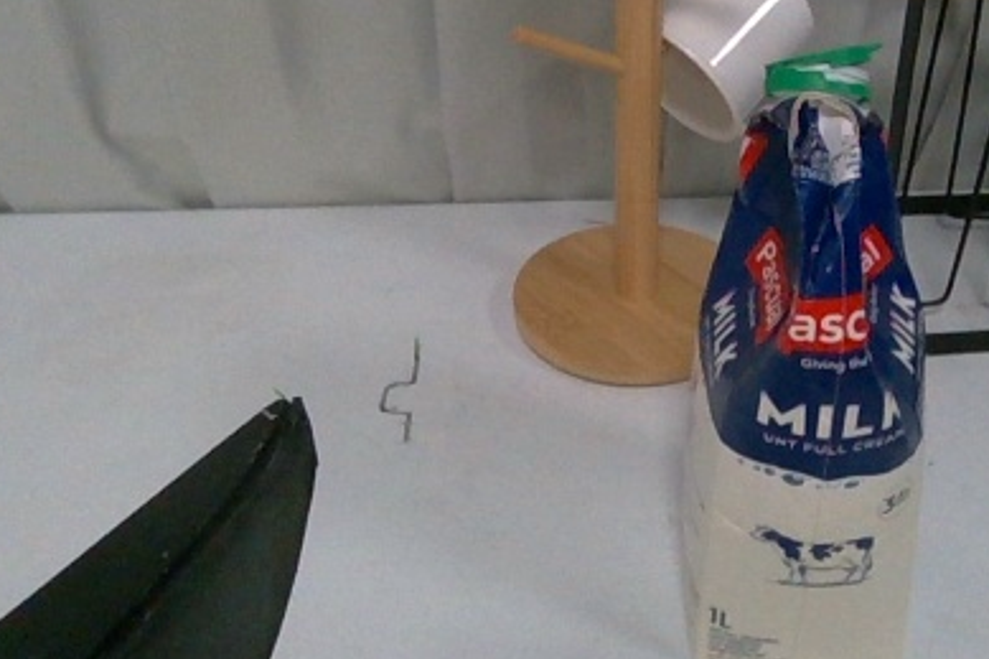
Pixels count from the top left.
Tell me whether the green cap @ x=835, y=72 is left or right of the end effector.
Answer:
right
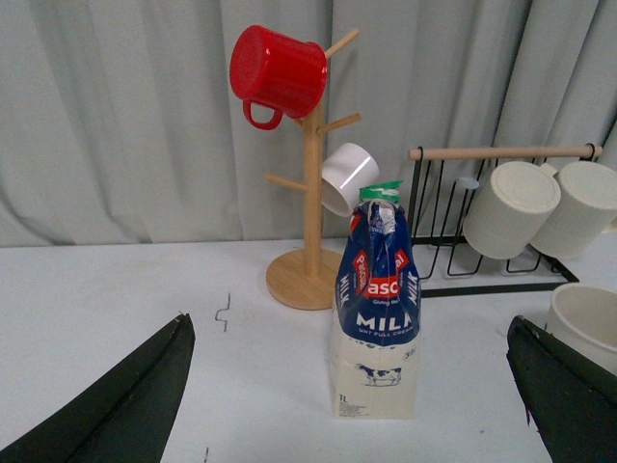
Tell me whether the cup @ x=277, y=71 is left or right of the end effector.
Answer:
left
